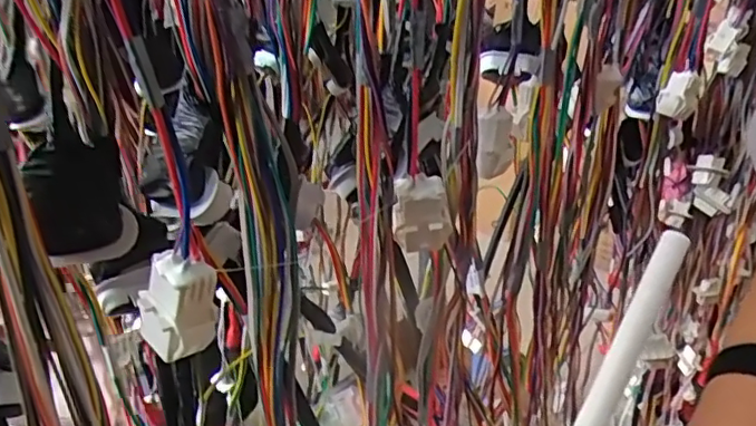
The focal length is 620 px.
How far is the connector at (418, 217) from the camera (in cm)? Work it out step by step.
Edges: (420, 172), (420, 251)
Actual size ≈ 3.4 cm
Size in pixels = 251 - 172 = 79 px
Distance = focal length · actual size / size in pixels = 620 · 3.4 / 79 = 26.7 cm
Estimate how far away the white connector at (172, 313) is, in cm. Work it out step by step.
Edges: (172, 249), (172, 362)
Actual size ≈ 3.7 cm
Size in pixels = 362 - 249 = 113 px
Distance = focal length · actual size / size in pixels = 620 · 3.7 / 113 = 20.3 cm
